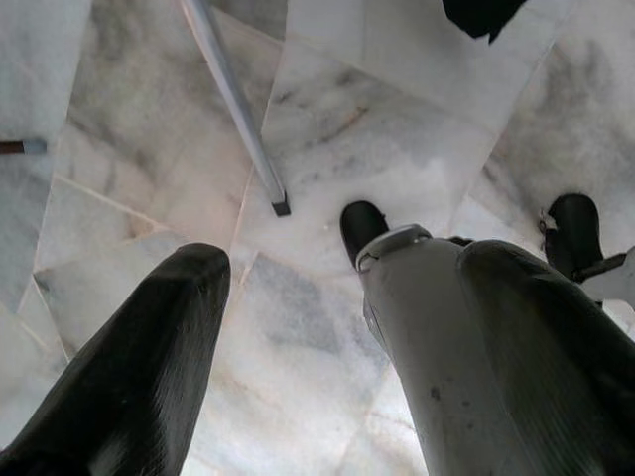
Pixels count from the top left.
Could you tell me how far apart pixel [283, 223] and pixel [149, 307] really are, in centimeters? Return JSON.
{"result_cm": 55.4}

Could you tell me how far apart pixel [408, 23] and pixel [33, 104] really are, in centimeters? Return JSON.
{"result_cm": 59.3}

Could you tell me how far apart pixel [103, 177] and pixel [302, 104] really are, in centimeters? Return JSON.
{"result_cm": 33.3}

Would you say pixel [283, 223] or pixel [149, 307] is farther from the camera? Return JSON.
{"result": "pixel [283, 223]"}

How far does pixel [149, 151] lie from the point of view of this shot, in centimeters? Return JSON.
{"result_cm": 62.5}

